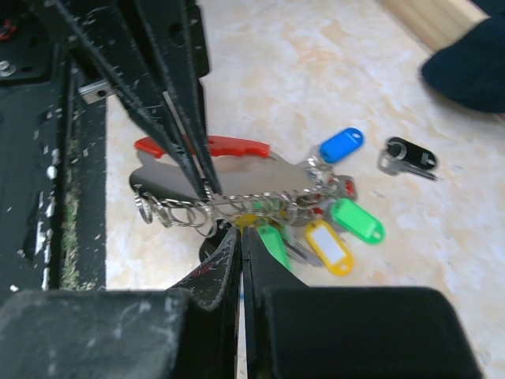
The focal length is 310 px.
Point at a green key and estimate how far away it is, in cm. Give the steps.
Position in the image: (346, 212)
Opposite edges: (332, 204), (383, 238)
Span in pixels = √((383 − 332)² + (238 − 204)²) = 61 px
Physical span ≈ 5.0 cm
Distance from the camera = focal length × physical span ÷ span in pixels = 310 × 5.0 ÷ 61 = 25.4 cm
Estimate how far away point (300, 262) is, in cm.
24.2
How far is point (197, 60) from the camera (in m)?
0.183
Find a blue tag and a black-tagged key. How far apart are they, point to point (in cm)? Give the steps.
Blue tag: pixel (344, 142), depth ≈ 26.7 cm
Black-tagged key: pixel (400, 149), depth ≈ 27.6 cm
Difference in the image plane ≈ 5.4 cm
Depth difference = 27.6 − 26.7 = 0.9 cm
Total distance = √(difference in the image plane² + depth difference²) = √(5.4² + 0.9²) = 5.5 cm
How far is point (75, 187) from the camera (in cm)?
27.5
